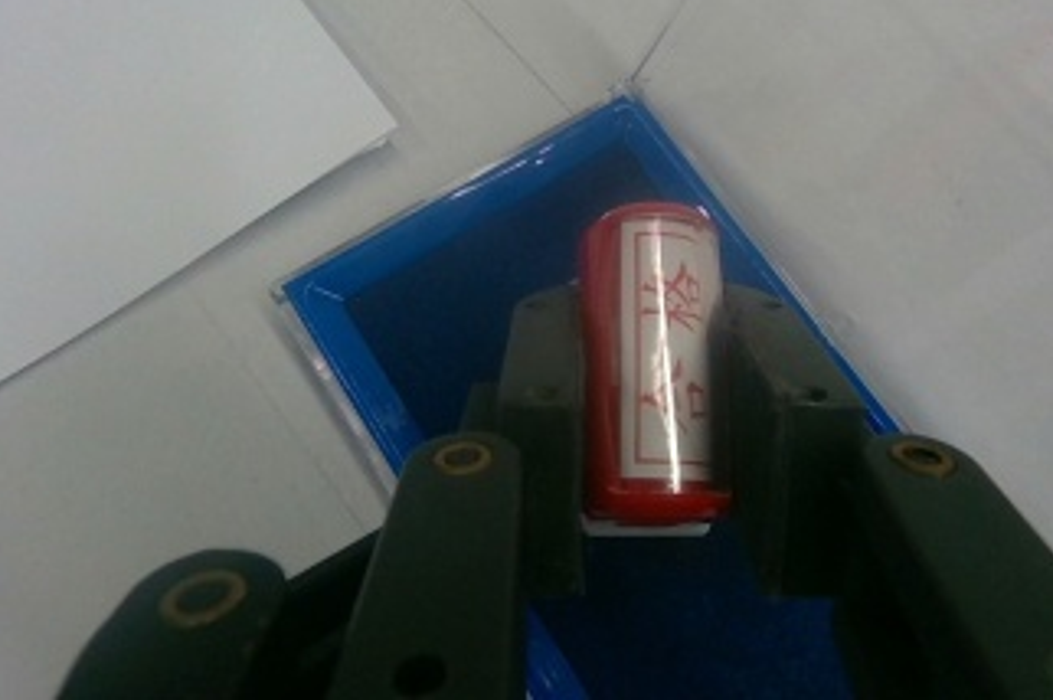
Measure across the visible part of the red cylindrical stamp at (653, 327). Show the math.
True span ≈ 4.0 cm
Edges: (651, 204), (657, 524)
Span in the image = √((657 − 651)² + (524 − 204)²) = 320 px
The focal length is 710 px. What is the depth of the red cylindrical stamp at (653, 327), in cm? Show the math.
Distance from the camera = focal length × true span ÷ span in the image = 710 × 4.0 ÷ 320 = 8.9 cm
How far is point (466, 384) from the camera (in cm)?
13.2
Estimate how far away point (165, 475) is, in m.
0.135
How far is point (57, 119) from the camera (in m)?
0.154
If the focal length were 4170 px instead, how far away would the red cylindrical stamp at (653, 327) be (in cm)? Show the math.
Distance from the camera = focal length × true span ÷ span in the image = 4170 × 4.0 ÷ 320 = 52.1 cm
